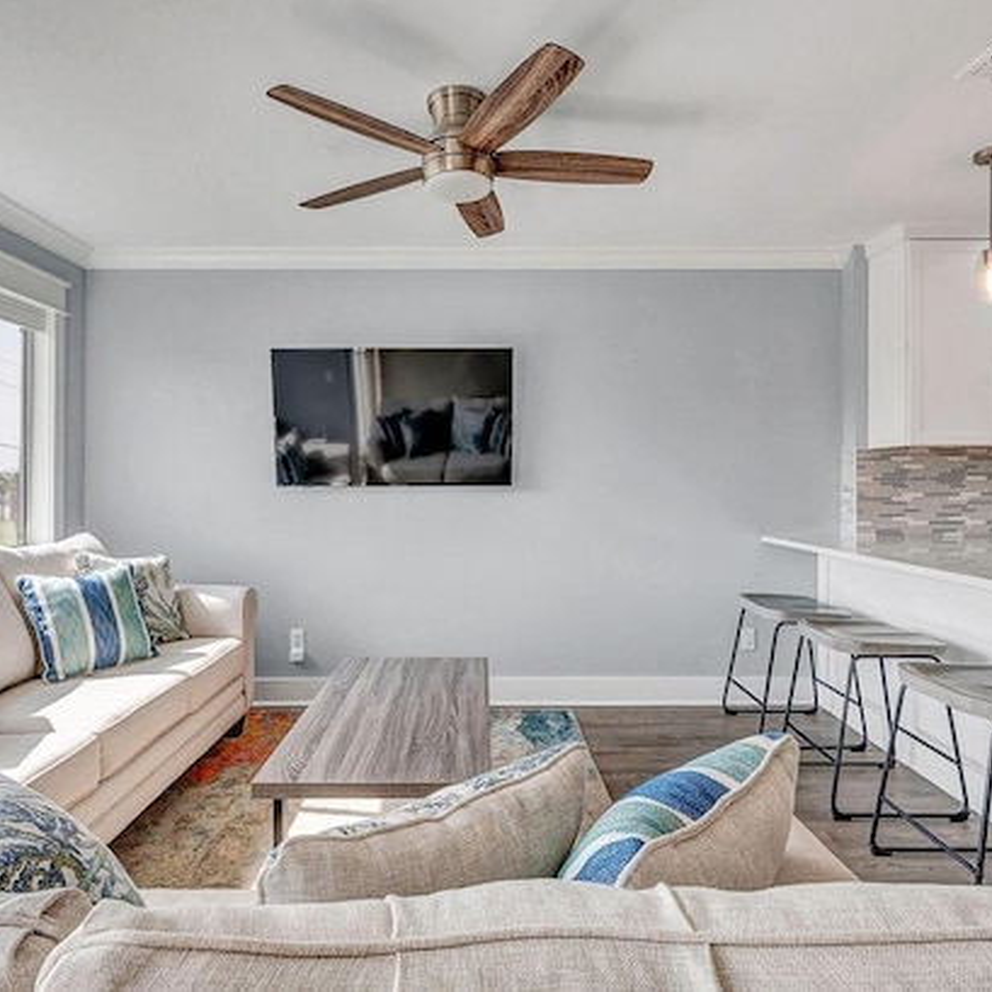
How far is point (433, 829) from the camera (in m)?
0.79
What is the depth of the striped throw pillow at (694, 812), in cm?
83.5
